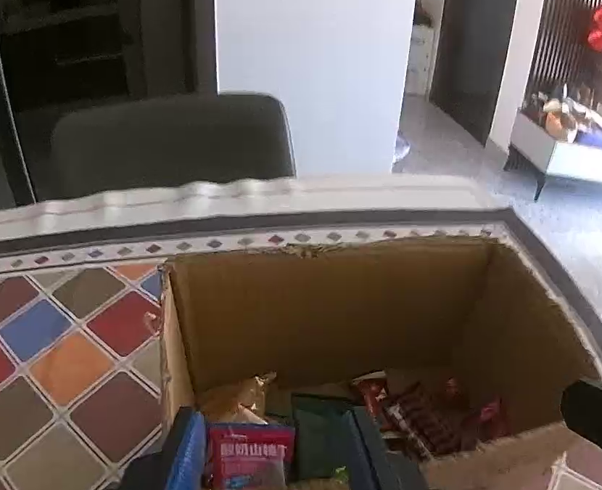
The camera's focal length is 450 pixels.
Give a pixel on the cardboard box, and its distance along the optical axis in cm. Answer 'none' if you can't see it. [336, 320], 30.8 cm
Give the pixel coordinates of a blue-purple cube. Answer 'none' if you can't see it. none
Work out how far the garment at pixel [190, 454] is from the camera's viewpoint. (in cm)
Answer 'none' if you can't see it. none
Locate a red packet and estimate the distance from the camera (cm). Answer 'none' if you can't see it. [248, 454], 25.7 cm
